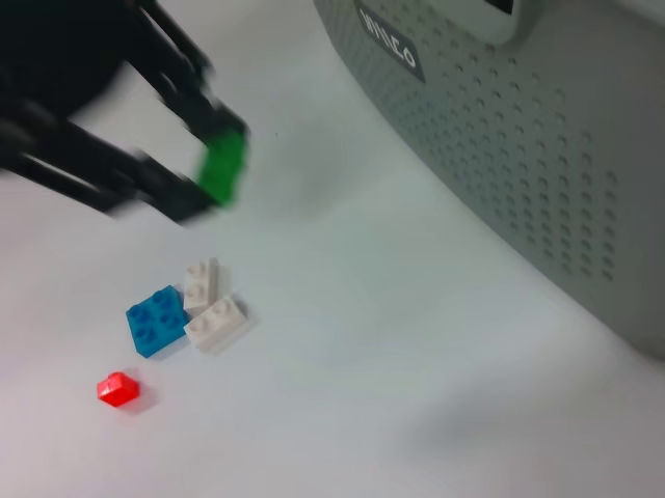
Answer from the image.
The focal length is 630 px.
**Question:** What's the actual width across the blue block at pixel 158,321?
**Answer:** Just about 3.2 centimeters.

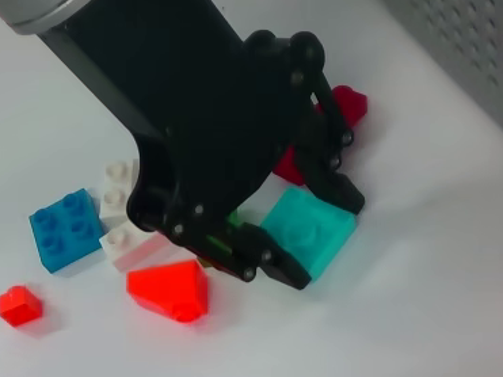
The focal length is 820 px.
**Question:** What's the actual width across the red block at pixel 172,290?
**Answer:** Just about 2.1 centimeters.

